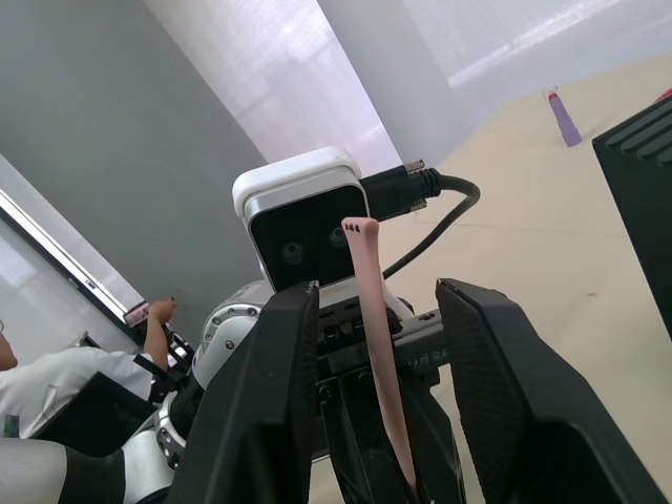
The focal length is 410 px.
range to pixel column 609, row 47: 721 mm
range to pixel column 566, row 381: 61 mm
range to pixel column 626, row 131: 157 mm
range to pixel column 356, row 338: 156 mm
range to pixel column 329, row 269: 157 mm
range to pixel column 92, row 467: 289 mm
